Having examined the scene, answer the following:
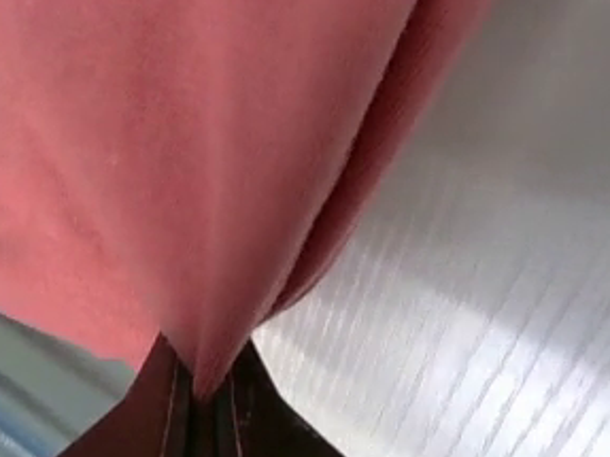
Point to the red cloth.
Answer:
[83,9]

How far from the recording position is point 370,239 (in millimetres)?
174

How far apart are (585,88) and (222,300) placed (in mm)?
69

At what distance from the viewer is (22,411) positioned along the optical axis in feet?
0.86

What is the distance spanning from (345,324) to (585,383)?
50 mm

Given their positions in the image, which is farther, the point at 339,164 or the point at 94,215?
the point at 94,215

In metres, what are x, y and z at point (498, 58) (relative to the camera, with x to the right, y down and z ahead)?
(0.032, -0.029, 0.146)

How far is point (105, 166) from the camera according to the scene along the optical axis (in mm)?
155

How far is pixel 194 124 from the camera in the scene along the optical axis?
14.3 cm

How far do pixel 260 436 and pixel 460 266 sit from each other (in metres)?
0.08

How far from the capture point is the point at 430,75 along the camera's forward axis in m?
0.13

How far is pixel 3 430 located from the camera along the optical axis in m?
0.27

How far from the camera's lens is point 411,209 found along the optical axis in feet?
0.54

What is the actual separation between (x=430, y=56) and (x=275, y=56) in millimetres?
24

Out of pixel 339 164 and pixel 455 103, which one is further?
pixel 455 103

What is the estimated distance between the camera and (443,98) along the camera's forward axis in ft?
0.50

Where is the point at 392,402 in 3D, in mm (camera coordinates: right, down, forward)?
(19, 38, 187)

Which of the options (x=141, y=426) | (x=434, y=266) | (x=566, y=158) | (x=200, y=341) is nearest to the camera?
(x=141, y=426)
